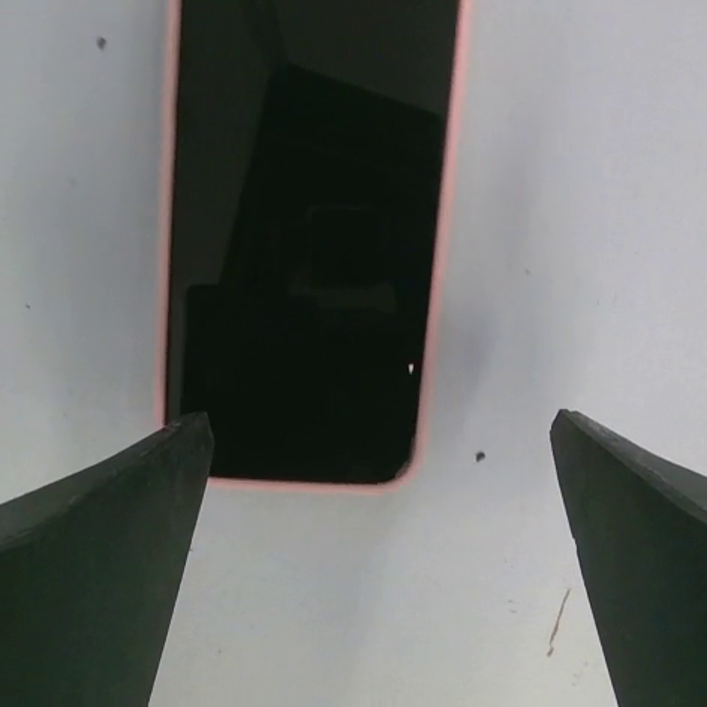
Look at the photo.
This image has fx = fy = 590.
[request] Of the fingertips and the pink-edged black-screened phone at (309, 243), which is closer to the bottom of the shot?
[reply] The fingertips
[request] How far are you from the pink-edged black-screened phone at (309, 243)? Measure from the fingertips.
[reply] About 5.1cm
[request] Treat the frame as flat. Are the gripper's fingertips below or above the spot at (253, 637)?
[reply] Above
